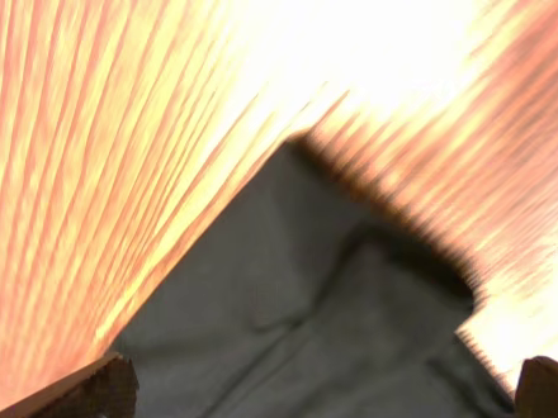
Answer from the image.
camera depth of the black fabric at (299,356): 209 mm
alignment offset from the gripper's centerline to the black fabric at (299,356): left by 14 mm, then down by 76 mm
